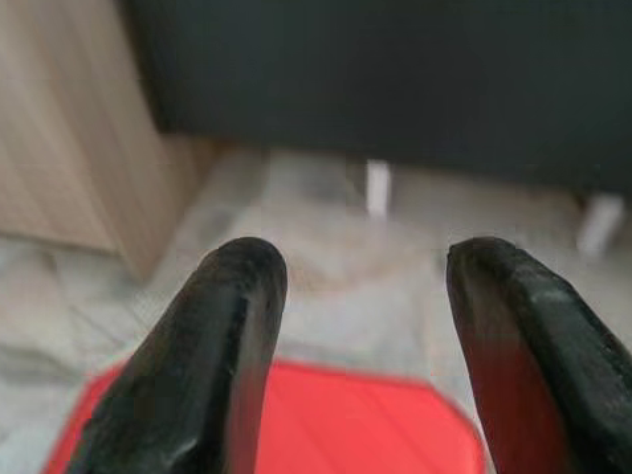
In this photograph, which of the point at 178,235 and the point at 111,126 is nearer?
the point at 111,126

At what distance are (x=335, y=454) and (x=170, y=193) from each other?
748 millimetres

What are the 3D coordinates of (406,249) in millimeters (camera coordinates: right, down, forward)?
(171, 24, 1006)

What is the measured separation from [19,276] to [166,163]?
0.338 meters

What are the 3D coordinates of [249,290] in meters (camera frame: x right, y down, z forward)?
(-0.009, 0.007, 0.075)

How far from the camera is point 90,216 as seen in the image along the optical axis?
0.841m

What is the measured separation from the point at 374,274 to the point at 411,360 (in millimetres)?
178

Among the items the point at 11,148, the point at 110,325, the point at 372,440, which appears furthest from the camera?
the point at 110,325

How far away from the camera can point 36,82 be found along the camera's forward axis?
65.0 centimetres

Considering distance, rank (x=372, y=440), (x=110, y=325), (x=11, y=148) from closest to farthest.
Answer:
(x=372, y=440), (x=11, y=148), (x=110, y=325)

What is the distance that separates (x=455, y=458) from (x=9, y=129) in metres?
0.699

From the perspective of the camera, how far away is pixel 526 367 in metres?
0.065

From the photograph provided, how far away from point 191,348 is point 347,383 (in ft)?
1.018

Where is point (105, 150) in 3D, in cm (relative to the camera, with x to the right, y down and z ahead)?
(-30.9, -12.8, 79.4)

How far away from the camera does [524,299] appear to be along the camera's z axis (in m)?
0.071

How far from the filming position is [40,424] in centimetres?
81.7

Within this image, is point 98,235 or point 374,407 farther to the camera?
point 98,235

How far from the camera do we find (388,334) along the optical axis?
0.894 meters

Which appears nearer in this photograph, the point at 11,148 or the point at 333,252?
the point at 11,148

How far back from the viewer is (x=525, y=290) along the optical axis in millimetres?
72

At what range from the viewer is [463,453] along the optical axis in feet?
1.071

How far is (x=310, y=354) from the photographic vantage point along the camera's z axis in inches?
34.36

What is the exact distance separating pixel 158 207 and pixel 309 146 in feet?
0.990
